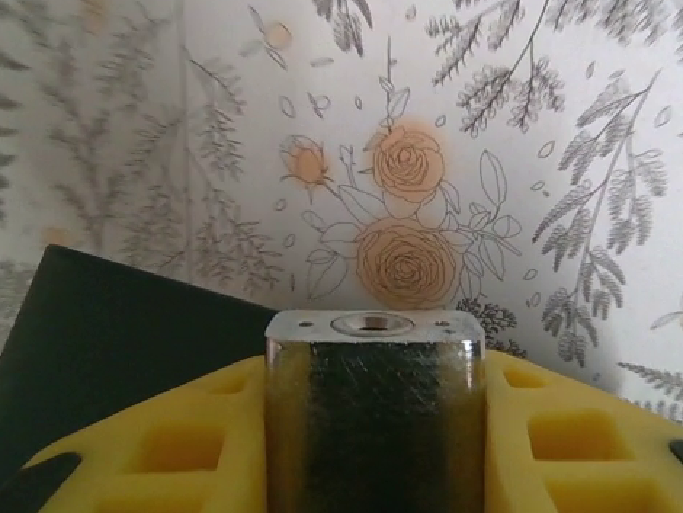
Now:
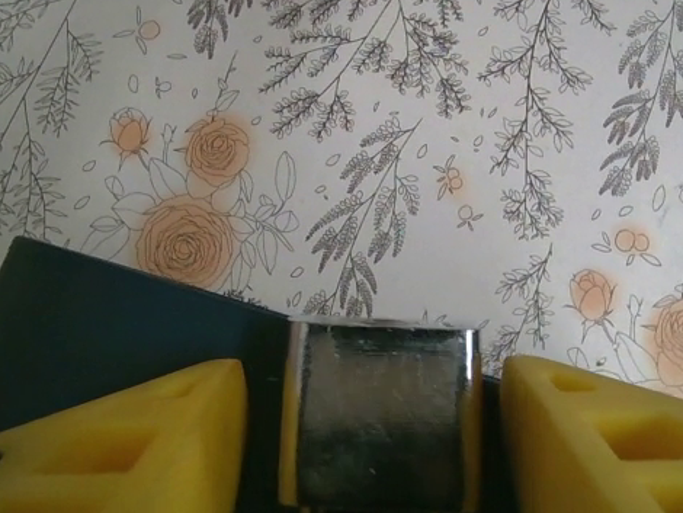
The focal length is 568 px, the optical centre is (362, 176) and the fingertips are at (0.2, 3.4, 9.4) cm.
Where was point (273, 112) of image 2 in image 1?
[459, 106]
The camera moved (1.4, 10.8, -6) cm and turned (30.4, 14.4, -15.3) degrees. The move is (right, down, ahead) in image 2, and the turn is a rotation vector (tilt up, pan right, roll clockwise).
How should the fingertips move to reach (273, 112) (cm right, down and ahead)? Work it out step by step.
Match in image 1: (459, 106)
Lens distortion: small
Without the rotation = (459, 106) rotated by (-30.4, -14.4, 15.3) degrees = (288, 429)
Parallax in y = 429 − 112 = 317 px
Pixels from centre = 429 − 176 = 253 px
Depth = (focal length × move down − pixels from centre × move ahead) ÷ parallax = (568 × 10.8 − 253 × (-6)) ÷ 317 = (6134.4 − (-1518)) ÷ 317 = 7652.4 ÷ 317 = 24.1 cm
Right of the camera = (x − centre x) × depth ÷ focal length = (273 − 362) × 24.1 ÷ 568 = -3.8 cm
Down from the camera = (y − centre y) × depth ÷ focal length = (112 − 176) × 24.1 ÷ 568 = -2.7 cm
Offset = (right, down, depth) − fingertips = (-3.8, -2.7, 24.1) − (0.2, 3.4, 9.4) = (-4.0, -6.1, 14.7) cm
Would closing now pinch that exact spot? no
